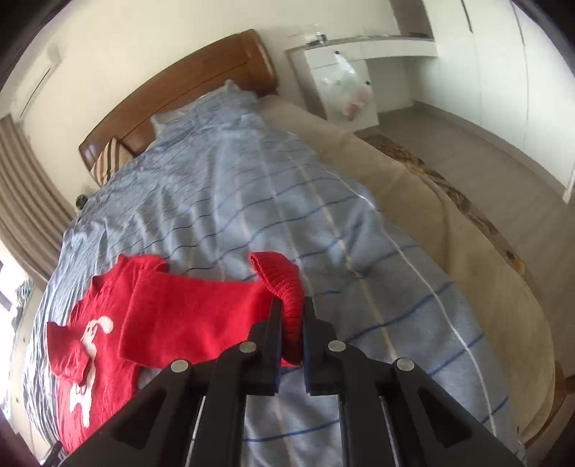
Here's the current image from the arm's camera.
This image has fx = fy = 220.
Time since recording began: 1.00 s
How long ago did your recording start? 1.00 s ago
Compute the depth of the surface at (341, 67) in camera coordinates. Roughly 106.1 centimetres.
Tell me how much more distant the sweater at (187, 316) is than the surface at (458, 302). Roughly 6.0 centimetres.
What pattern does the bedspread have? It has a checked pattern of crossing dark and light lines on a grey-blue background.
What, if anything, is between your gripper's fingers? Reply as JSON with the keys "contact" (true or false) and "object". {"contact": true, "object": "part of a red garment"}
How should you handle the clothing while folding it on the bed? Keep a gentle but secure pinch on the fabric and move slowly so it doesn't slip, bunch up or stretch.
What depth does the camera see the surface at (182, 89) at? Roughly 118.7 centimetres.
